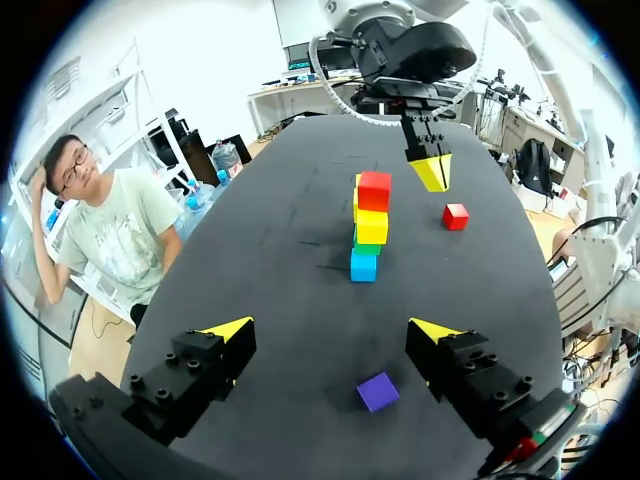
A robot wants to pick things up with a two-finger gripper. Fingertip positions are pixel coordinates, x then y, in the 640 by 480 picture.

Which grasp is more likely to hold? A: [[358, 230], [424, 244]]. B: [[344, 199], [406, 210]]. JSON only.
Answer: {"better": "B", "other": "misses"}

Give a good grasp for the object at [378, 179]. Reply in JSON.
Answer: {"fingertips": [[348, 207], [398, 212]]}

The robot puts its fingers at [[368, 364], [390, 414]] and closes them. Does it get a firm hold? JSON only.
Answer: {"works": true}

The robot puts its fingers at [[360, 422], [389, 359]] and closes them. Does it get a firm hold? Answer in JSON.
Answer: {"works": true}

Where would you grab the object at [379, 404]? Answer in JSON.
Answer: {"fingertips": [[353, 404], [399, 378]]}

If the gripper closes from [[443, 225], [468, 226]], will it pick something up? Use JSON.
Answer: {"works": true}

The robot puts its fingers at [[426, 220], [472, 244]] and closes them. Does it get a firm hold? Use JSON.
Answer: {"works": false, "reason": "slips"}

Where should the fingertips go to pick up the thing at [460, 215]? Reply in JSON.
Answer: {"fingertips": [[430, 210], [476, 230]]}

